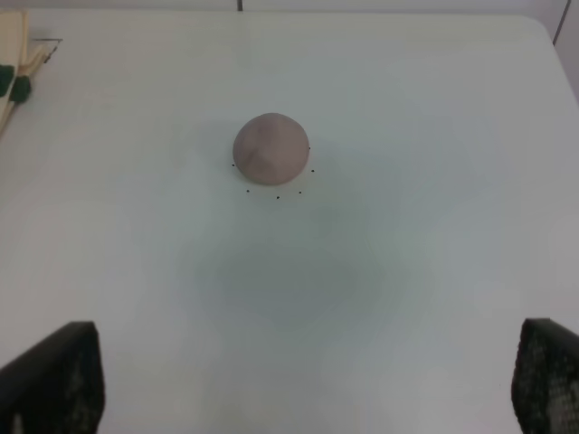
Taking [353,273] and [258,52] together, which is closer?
[353,273]

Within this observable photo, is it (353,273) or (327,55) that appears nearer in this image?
(353,273)

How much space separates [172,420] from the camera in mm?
367

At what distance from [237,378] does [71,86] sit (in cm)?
39.1

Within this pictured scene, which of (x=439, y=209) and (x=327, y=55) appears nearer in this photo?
(x=439, y=209)

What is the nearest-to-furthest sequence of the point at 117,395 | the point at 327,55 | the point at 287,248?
the point at 117,395
the point at 287,248
the point at 327,55

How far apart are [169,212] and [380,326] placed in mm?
208

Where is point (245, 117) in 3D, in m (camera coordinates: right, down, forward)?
(-0.048, -0.104, 0.574)

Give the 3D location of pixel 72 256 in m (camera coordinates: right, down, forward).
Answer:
(-0.180, 0.032, 0.456)

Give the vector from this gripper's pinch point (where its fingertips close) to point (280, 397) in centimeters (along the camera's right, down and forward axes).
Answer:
(-1.0, 9.3, 25.8)

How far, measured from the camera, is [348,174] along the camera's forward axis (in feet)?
1.709

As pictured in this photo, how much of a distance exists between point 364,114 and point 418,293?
0.731ft

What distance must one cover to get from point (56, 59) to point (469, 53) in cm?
47.7

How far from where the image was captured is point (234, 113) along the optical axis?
57.8 centimetres

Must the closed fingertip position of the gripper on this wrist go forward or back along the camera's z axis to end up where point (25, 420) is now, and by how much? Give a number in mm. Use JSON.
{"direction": "back", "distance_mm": 22}

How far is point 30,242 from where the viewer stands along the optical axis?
18.31 inches

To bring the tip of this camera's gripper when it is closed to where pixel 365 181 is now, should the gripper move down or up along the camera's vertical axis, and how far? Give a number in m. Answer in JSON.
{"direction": "up", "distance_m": 0.064}

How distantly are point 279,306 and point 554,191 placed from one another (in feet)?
0.914

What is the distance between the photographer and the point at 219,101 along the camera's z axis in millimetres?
590

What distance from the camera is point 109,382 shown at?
1.262ft

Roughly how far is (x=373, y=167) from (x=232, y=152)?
0.439 ft

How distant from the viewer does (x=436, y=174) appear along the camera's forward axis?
1.712 ft

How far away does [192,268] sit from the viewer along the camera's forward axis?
449mm

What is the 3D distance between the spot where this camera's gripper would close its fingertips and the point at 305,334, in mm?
295

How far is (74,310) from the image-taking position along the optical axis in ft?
1.387

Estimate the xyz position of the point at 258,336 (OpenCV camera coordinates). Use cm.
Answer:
(-2.5, 8.8, 40.8)

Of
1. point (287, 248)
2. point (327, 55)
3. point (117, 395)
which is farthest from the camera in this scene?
point (327, 55)
